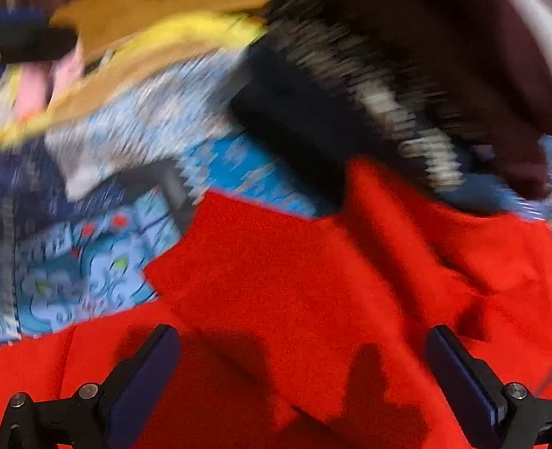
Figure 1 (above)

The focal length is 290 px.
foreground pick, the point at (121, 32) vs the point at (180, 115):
point at (180, 115)
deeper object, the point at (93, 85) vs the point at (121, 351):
point at (93, 85)
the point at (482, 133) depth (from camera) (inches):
6.2
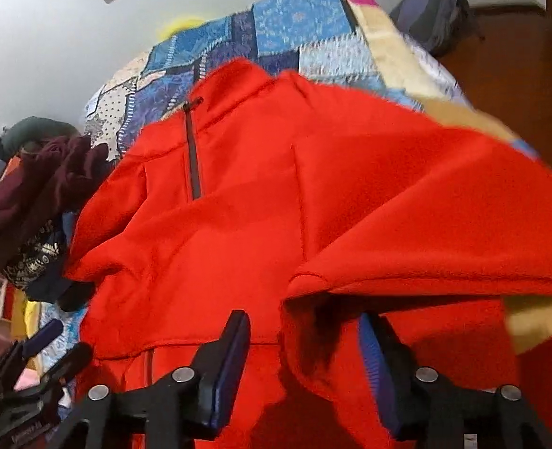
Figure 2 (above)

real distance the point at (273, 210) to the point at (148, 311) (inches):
5.5
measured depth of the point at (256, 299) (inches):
6.6
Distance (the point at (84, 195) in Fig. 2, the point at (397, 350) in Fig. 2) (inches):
15.5
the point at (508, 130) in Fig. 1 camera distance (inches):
5.7
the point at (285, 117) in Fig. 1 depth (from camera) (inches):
10.3
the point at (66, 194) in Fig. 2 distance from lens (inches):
12.1
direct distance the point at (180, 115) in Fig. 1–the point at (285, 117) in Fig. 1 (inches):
4.7
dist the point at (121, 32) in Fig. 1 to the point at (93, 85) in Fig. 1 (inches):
10.4
